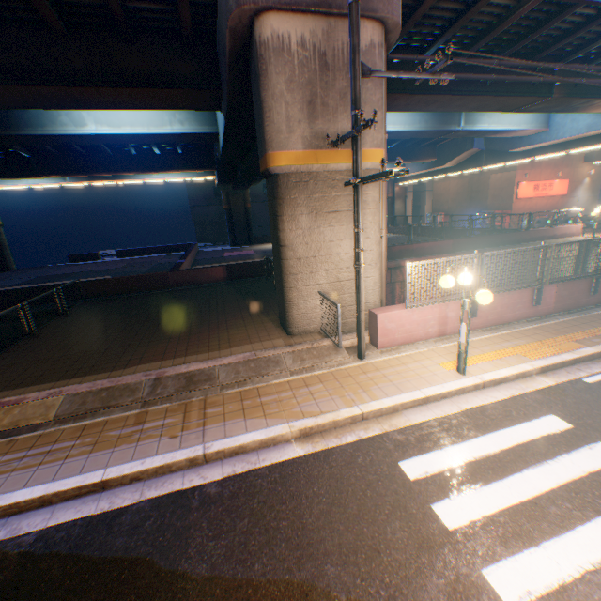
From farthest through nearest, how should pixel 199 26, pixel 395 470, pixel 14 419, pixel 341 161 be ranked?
pixel 199 26
pixel 341 161
pixel 14 419
pixel 395 470

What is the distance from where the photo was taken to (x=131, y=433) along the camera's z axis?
18.0ft

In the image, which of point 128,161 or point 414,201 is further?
point 414,201

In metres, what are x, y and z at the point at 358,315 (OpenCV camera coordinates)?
(1.38, 0.35, 7.17)

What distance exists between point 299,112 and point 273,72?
973mm

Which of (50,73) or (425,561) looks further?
(50,73)

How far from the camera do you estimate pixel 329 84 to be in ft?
24.0

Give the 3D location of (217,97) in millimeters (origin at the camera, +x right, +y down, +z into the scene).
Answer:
(-2990, -7315, 10812)

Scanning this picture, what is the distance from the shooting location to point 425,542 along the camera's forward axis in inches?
140

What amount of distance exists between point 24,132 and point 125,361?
12.9 meters

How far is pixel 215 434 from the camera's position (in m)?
5.30

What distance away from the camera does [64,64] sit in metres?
9.04

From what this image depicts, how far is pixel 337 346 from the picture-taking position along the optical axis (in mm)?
7711

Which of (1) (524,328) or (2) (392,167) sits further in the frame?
(2) (392,167)

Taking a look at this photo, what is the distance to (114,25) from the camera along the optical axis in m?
9.09

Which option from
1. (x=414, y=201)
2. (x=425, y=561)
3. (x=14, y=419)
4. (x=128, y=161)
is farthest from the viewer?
(x=414, y=201)

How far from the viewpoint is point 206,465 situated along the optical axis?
4.89 meters

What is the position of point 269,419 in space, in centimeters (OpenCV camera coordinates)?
(-57, 220, 557)

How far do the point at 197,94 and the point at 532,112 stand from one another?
56.3 ft

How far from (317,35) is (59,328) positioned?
12.6 m

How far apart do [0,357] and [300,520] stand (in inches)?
407

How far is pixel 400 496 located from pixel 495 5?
14207mm

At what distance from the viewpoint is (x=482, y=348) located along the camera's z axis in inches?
298
